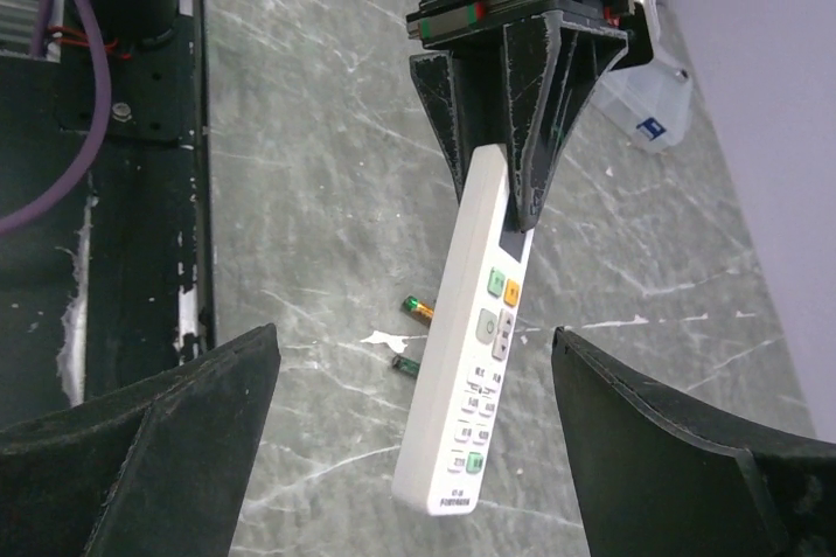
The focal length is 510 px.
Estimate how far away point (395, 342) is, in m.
0.390
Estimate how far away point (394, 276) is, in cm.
40.7
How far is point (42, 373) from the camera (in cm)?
27.4
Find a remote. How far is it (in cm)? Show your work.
Pixel: (438, 478)
Edges: (429, 513), (508, 181)
Span in pixels = √((508 - 429)² + (513 - 181)²) = 341 px
Actual span ≈ 13.0 cm
Distance = focal length × actual span / span in pixels = 510 × 13.0 / 341 = 19.4 cm
